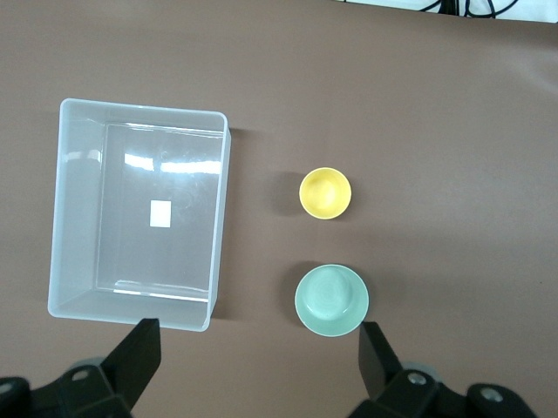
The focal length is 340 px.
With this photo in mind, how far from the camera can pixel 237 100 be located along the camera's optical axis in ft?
1.907

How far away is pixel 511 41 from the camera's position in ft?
1.892

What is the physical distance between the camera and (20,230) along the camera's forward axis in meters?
0.591

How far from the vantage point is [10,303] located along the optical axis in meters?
0.597

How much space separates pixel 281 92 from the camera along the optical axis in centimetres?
58.1

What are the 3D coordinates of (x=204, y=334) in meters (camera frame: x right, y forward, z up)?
(-0.138, 0.600, -0.218)

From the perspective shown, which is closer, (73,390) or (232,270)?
(73,390)

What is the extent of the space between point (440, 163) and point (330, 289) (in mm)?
292

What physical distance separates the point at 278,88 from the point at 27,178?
46.6 cm

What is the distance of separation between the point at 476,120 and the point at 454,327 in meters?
0.368

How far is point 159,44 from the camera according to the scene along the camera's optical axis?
57.6 cm

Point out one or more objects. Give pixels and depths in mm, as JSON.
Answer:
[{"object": "bowl", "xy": [332, 300], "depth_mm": 595}]

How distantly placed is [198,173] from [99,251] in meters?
0.222

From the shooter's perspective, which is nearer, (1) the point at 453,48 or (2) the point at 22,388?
(2) the point at 22,388

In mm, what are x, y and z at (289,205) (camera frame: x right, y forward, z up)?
(14, 591, 13)

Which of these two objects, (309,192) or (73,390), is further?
(309,192)

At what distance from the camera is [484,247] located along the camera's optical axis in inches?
23.32

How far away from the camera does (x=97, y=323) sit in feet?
1.963
